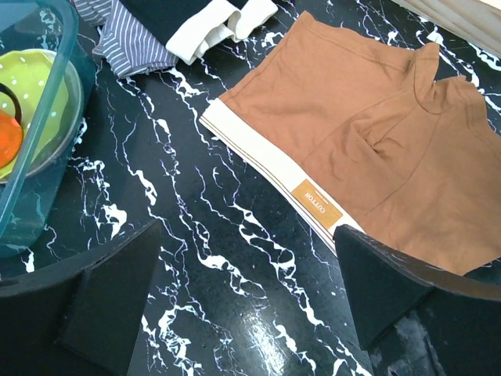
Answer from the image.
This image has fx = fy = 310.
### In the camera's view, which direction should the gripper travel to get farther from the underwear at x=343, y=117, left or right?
left

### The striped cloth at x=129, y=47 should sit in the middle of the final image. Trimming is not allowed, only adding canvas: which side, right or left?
left

